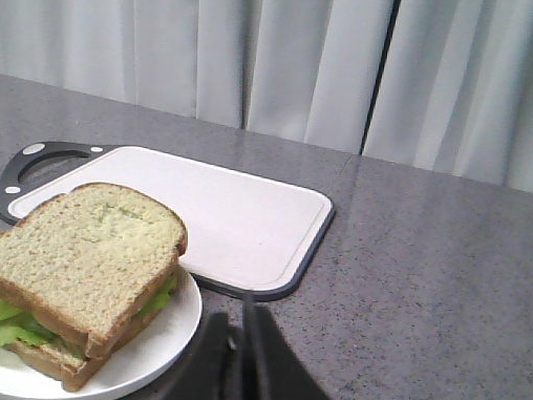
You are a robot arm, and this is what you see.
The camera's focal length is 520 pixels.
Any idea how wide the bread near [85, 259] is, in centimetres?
11.0 cm
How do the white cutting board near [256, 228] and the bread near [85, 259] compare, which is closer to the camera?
the bread
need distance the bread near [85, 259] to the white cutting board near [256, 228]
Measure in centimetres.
22.3 cm
